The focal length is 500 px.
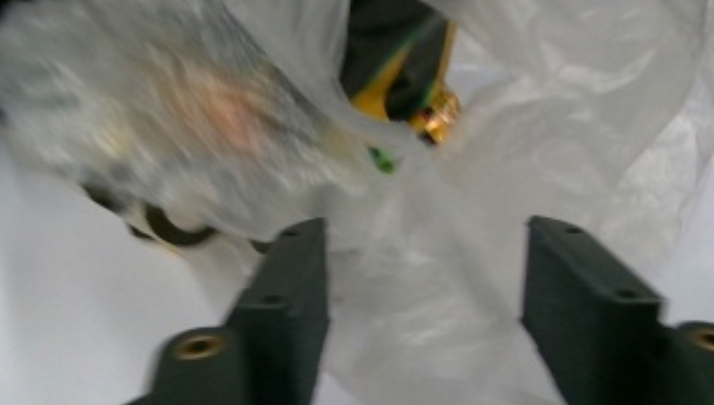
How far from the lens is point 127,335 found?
17.2cm

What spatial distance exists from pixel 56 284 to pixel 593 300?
192 millimetres

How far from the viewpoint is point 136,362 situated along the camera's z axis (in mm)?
164

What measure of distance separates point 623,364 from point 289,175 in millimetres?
103

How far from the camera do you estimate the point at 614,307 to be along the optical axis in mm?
68

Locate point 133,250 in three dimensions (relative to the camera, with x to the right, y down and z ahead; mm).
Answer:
(-88, 19, 200)

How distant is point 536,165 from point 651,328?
138 mm

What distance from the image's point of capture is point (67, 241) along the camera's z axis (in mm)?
208

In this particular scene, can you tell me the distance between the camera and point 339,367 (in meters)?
0.154

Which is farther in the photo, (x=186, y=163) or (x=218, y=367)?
(x=186, y=163)

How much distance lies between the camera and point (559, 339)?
0.083 meters

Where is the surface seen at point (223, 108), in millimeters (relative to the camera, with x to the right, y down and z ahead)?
(-38, -27, 148)

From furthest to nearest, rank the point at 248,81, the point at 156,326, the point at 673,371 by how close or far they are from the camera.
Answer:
the point at 156,326
the point at 248,81
the point at 673,371

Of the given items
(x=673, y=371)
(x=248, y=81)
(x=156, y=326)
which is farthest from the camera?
(x=156, y=326)

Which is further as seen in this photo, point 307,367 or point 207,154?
point 207,154

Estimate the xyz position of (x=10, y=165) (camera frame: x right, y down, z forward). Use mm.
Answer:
(-167, -17, 249)

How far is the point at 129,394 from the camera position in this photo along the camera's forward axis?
15.6 centimetres

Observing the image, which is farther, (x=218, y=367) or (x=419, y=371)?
(x=419, y=371)

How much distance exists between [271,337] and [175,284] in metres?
0.124

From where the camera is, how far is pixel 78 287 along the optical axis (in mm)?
190

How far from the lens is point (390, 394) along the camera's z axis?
0.146m

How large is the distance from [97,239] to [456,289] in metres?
0.145

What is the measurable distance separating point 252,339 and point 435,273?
4.14 inches
